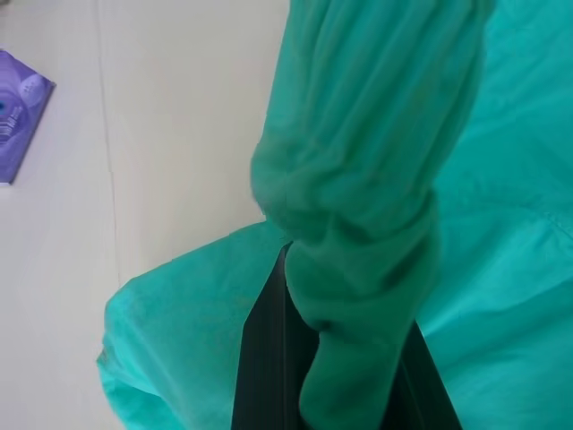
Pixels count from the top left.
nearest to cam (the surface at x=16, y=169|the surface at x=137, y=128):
The surface at x=137, y=128.
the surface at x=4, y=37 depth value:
47.2 centimeters.
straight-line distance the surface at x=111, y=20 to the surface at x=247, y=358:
42.8 centimeters.
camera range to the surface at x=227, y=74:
26.5 centimeters.
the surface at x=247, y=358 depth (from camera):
6.3 centimeters.
